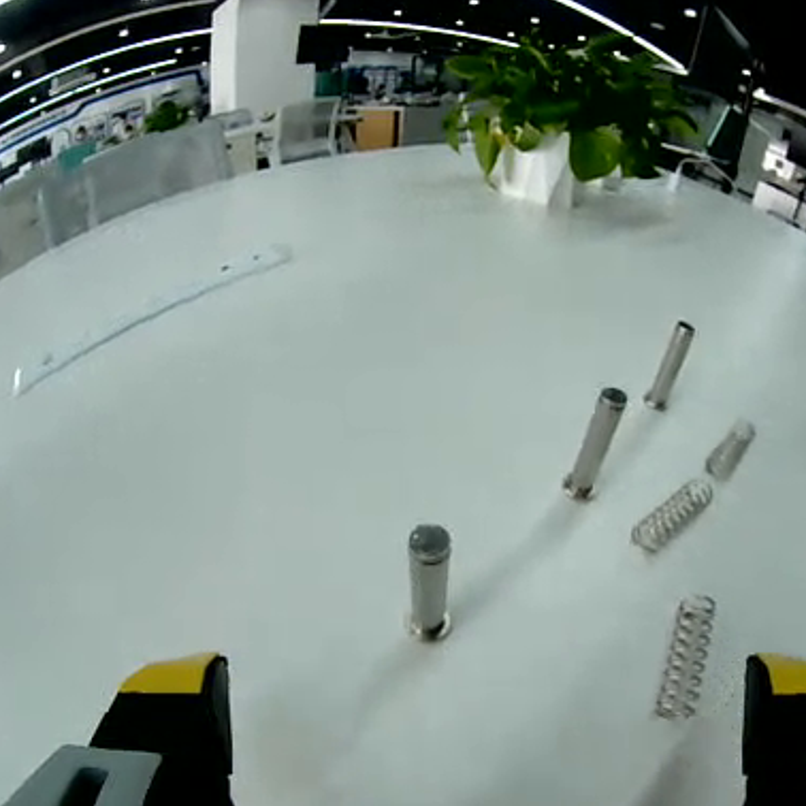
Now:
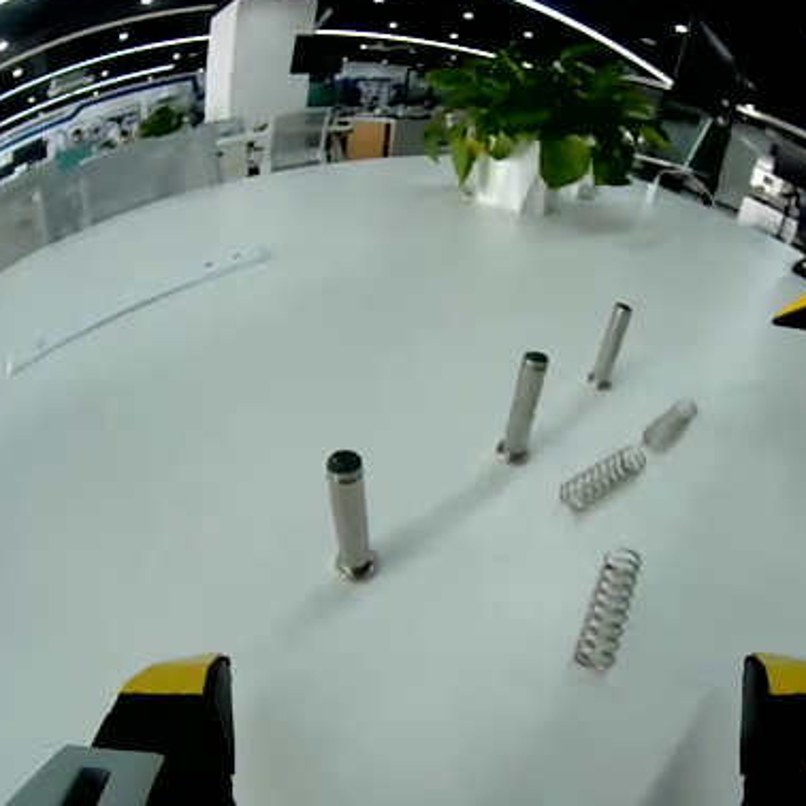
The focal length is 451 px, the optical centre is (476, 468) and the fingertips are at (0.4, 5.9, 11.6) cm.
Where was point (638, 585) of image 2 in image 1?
[713, 631]
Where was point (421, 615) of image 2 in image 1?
[502, 675]
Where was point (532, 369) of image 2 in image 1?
[608, 409]
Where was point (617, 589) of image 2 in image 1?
[695, 639]
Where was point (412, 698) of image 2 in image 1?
[500, 763]
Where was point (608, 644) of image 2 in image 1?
[688, 696]
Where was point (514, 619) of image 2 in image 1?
[596, 674]
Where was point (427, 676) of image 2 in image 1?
[513, 740]
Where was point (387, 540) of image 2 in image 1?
[460, 592]
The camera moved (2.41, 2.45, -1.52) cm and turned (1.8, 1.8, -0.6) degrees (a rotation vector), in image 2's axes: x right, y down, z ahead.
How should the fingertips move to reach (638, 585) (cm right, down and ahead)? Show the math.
Match in image 1: (713, 631)
Lens distortion: too large to triangulate
Depth ≈ 18.5 cm
Right of the camera ≈ 7.1 cm
Down from the camera ≈ 5.2 cm
Offset = (right, down, depth) - fingertips = (7.1, 5.2, 18.5) - (0.4, 5.9, 11.6) = (6.7, -0.7, 6.9) cm
Is that point where the fingertips would close? no
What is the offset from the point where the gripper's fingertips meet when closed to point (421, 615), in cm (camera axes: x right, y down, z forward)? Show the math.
Match in image 1: (502, 675)
Lens distortion: too large to triangulate
Depth ≈ 16.4 cm
Right of the camera ≈ -2.1 cm
Down from the camera ≈ 5.6 cm
Offset = (right, down, depth) - fingertips = (-2.1, 5.6, 16.4) - (0.4, 5.9, 11.6) = (-2.5, -0.3, 4.8) cm
Is that point where the fingertips would close? no
